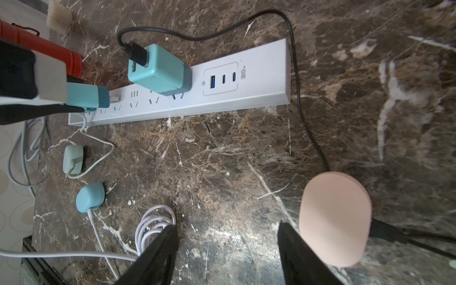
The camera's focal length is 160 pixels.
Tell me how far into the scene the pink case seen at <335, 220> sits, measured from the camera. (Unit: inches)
Approximately 4.3 inches
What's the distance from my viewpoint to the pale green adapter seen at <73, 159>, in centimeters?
Approximately 32.9 centimeters
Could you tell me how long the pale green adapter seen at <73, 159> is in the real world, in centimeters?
Approximately 6.1 centimeters
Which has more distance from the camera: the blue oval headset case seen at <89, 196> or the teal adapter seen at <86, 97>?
The blue oval headset case
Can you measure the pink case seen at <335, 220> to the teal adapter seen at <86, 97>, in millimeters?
Approximately 284 millimeters
